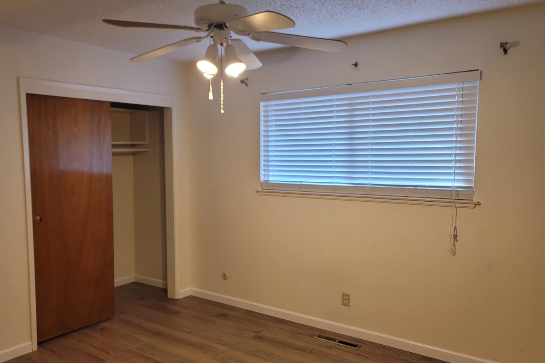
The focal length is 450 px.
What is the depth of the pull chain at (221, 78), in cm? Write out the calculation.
Edges: (222, 49), (222, 114)
Real size ≈ 33.1 cm
Size in the image = 114 - 49 = 65 px
Depth = focal length · real size / size in the image = 450 · 33.1 / 65 = 229.2 cm
